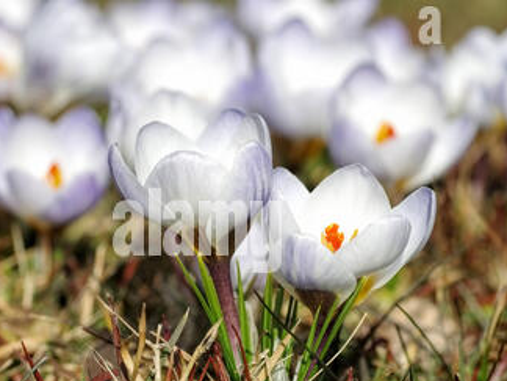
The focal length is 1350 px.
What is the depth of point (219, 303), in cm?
38.9
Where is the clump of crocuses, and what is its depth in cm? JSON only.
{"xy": [19, 163], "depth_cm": 52.1}
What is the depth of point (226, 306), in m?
0.388
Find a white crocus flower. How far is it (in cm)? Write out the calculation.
Location: (343, 232)
Edge pixels: (269, 239), (432, 223)
Apparent span = sqrt((432 - 269)^2 + (239 - 223)^2) = 164 px
Real span ≈ 4.5 cm
Depth = focal length * real span / apparent span = 1350 * 4.5 / 164 = 37.0 cm
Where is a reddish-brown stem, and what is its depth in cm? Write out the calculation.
Location: (226, 301)
Edge pixels: (216, 257), (240, 364)
Apparent span = sqrt((240 - 216)^2 + (364 - 257)^2) = 110 px
Real span ≈ 3.1 cm
Depth = focal length * real span / apparent span = 1350 * 3.1 / 110 = 38.0 cm
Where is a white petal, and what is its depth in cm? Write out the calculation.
Location: (418, 229)
Edge pixels: (379, 287), (431, 190)
Apparent span = sqrt((431 - 379)^2 + (287 - 190)^2) = 110 px
Real span ≈ 3.0 cm
Depth = focal length * real span / apparent span = 1350 * 3.0 / 110 = 36.8 cm
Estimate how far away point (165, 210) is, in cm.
37.0
